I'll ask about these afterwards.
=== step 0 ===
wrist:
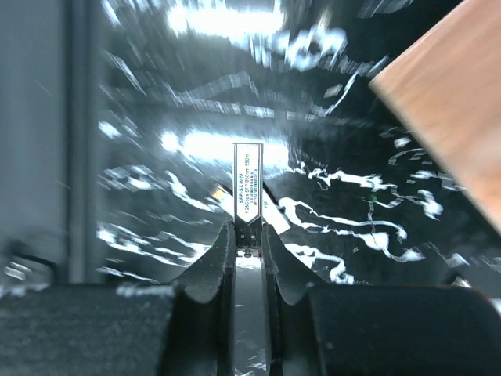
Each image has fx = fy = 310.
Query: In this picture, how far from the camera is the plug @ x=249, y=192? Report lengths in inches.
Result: 5.4 inches
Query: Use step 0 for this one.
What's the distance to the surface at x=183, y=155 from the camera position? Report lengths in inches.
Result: 10.7 inches
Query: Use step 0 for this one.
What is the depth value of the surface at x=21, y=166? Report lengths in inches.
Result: 12.2 inches
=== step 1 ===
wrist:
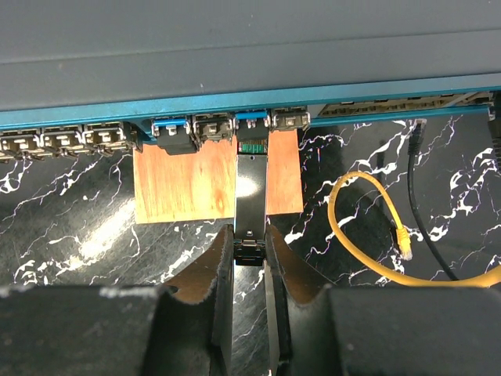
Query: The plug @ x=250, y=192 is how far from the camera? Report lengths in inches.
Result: 5.0 inches
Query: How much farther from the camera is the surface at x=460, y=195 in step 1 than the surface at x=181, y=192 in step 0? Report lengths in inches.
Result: 5.1 inches
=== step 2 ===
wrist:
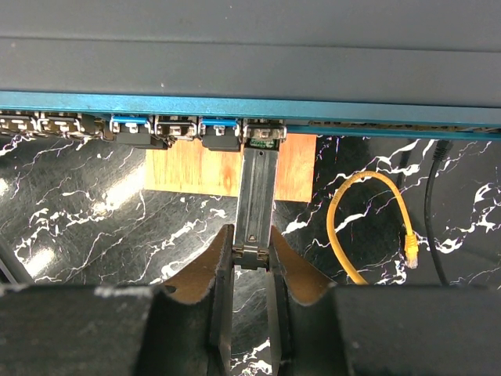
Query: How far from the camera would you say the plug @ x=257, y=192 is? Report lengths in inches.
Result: 4.5 inches
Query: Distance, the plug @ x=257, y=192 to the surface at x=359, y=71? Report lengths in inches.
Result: 2.1 inches
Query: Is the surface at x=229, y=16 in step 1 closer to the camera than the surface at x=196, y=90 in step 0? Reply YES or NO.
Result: YES
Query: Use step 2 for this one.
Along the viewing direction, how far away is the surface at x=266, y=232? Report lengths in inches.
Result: 4.5 inches
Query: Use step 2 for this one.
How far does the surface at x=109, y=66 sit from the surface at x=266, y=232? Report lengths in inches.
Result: 3.0 inches
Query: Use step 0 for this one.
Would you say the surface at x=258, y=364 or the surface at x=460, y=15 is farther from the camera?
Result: the surface at x=258, y=364
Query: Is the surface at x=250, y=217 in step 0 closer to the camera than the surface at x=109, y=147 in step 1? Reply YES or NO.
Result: NO
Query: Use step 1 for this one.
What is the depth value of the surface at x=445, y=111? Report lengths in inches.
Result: 5.7 inches
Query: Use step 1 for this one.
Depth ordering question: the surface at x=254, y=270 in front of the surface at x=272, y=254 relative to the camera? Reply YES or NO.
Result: NO
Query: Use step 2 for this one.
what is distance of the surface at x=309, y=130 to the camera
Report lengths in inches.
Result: 5.0 inches
